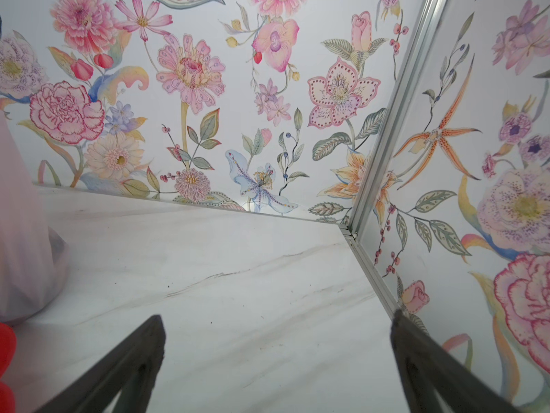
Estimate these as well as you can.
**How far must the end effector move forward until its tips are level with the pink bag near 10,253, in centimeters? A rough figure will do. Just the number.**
12

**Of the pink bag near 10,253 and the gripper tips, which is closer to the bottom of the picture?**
the gripper tips

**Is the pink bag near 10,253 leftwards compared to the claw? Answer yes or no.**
yes

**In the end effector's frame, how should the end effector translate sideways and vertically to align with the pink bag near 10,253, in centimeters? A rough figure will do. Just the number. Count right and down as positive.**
(-26, 6)

